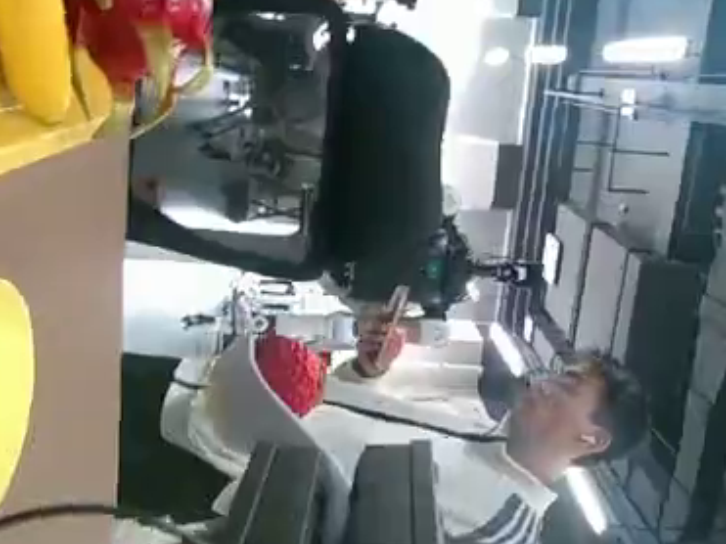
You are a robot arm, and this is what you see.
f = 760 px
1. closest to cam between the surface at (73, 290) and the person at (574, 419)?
The surface at (73, 290)
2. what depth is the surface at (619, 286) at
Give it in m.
About 6.11 m
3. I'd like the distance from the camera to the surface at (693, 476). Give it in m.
About 4.66 m
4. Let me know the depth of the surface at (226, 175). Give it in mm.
About 1295 mm
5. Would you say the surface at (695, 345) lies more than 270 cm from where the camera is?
Yes
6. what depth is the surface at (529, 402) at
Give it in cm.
About 151 cm
